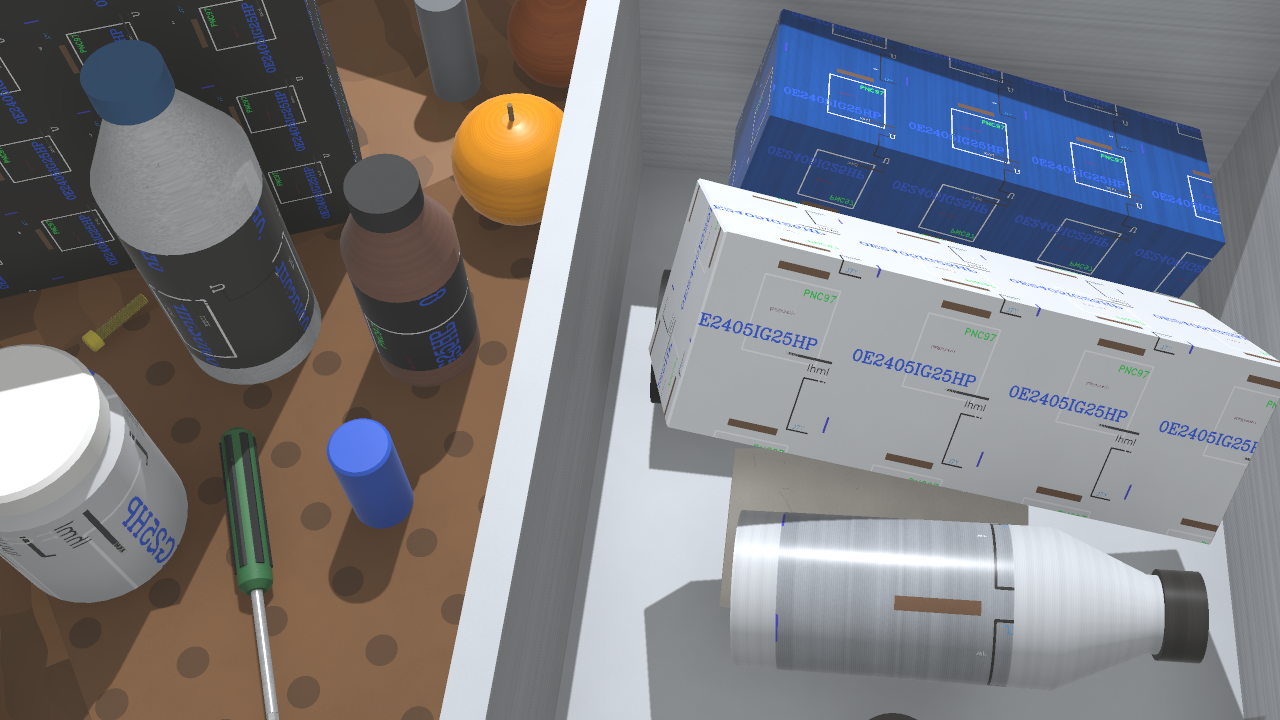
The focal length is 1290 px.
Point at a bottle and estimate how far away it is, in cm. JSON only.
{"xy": [197, 219], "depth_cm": 50.1}
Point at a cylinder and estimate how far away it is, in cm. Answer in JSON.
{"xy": [370, 473], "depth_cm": 52.1}
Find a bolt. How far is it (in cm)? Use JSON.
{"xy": [113, 323], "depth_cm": 61.6}
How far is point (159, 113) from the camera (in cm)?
47.4
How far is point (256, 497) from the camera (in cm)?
56.3
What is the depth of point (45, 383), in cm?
48.8
